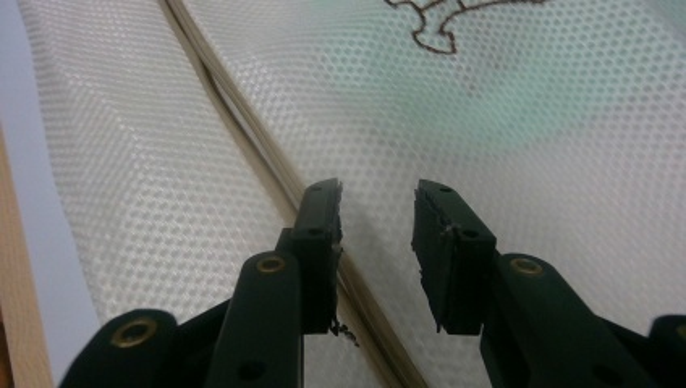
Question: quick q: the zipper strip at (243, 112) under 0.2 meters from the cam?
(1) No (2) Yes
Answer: (2) Yes

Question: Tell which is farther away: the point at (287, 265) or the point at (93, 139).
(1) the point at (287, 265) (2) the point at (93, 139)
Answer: (2) the point at (93, 139)

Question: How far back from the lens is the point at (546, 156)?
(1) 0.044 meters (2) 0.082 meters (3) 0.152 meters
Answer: (3) 0.152 meters

